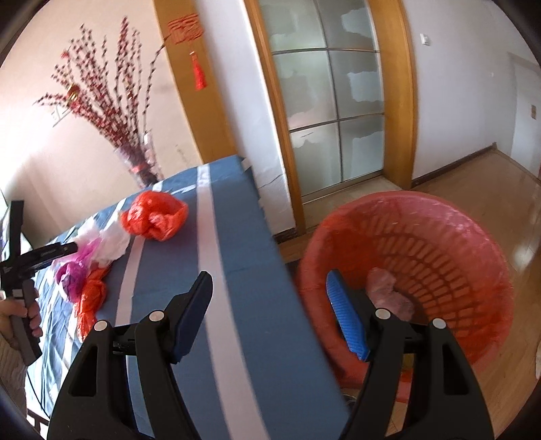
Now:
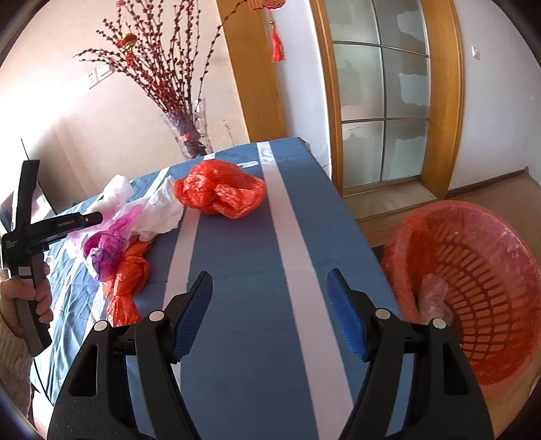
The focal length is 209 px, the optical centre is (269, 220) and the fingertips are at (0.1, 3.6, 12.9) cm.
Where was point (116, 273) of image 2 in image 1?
[81, 294]
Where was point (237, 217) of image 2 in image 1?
[164, 239]
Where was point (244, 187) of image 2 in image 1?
[172, 212]
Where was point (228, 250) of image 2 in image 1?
[162, 268]
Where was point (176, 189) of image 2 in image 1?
[123, 220]
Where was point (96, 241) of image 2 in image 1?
[64, 269]
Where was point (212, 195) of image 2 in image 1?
[148, 222]
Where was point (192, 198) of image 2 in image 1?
[134, 226]
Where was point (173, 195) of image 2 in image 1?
[122, 226]
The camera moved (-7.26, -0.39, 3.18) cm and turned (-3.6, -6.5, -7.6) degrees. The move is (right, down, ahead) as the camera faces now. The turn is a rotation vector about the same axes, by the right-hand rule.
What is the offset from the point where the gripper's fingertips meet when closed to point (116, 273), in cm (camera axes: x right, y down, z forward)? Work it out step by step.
Match in image 1: (81, 294)
Lens distortion: too large to triangulate
Depth by eye ≈ 18.6 cm
Right of the camera ≈ -17.5 cm
Down from the camera ≈ 6.1 cm
Offset = (right, down, depth) − fingertips = (-17.5, 6.1, 18.6) − (0.1, 3.6, 12.9) = (-17.6, 2.5, 5.7) cm
If I closed now, would that point be between the fingertips? no
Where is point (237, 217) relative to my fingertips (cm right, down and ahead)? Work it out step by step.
Match in image 1: (164, 239)
Lens distortion: too large to triangulate
Depth by eye ≈ 23.2 cm
Right of the camera = (x − centre x) × depth ÷ focal length = (237 − 269) × 23.2 ÷ 209 = -3.6 cm
Down from the camera = (y − centre y) × depth ÷ focal length = (217 − 220) × 23.2 ÷ 209 = -0.3 cm
Offset = (right, down, depth) − fingertips = (-3.6, -0.3, 23.2) − (0.1, 3.6, 12.9) = (-3.7, -3.9, 10.3) cm
If I closed now, would that point be between the fingertips? no
